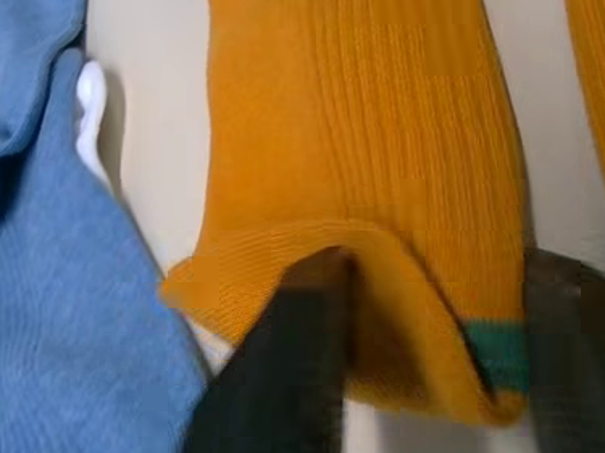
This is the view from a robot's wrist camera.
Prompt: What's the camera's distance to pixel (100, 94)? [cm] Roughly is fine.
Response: 20

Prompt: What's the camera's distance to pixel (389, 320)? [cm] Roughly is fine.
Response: 10

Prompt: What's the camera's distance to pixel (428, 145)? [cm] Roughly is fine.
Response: 10

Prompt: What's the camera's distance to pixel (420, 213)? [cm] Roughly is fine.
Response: 10

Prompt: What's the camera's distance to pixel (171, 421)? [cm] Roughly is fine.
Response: 15

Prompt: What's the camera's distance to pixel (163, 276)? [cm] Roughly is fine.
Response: 17

